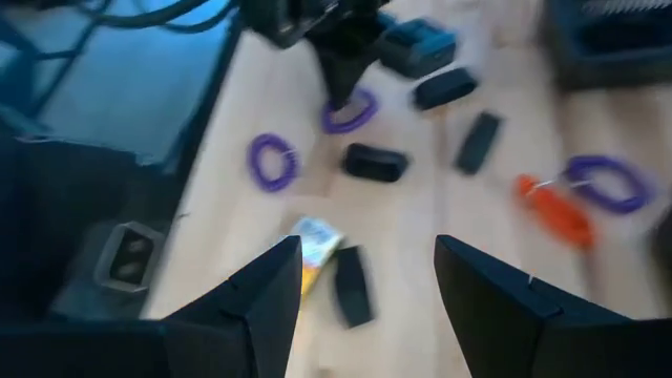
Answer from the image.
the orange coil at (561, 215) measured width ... 0.9 in
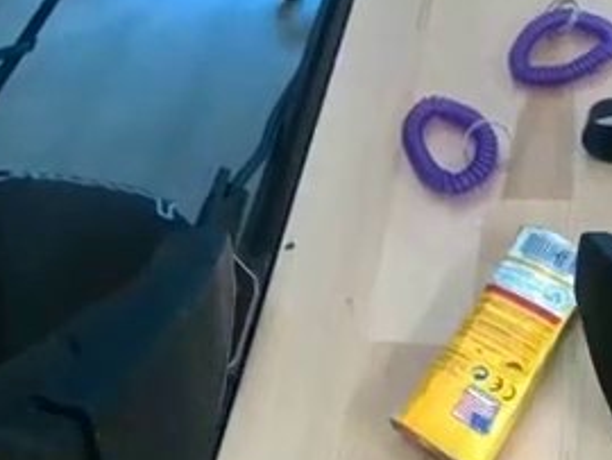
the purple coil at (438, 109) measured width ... 1.6 in
